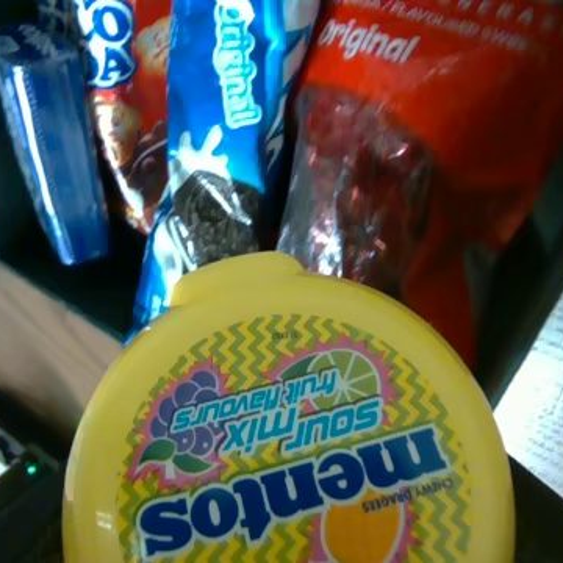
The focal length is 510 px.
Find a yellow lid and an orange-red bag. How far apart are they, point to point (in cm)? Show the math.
Yellow lid: pixel (288, 440), depth ≈ 6.7 cm
Orange-red bag: pixel (451, 83), depth ≈ 12.0 cm
Difference across the image ≈ 7.8 cm
Depth difference = 12.0 − 6.7 = 5.3 cm
Straight-line distance = √(difference across the image² + depth difference²) = √(7.8² + 5.3²) = 9.4 cm
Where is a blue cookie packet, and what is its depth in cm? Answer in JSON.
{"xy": [35, 60], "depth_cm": 14.7}
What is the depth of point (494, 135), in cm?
12.3
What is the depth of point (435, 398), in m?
0.070
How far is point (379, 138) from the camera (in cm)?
13.0
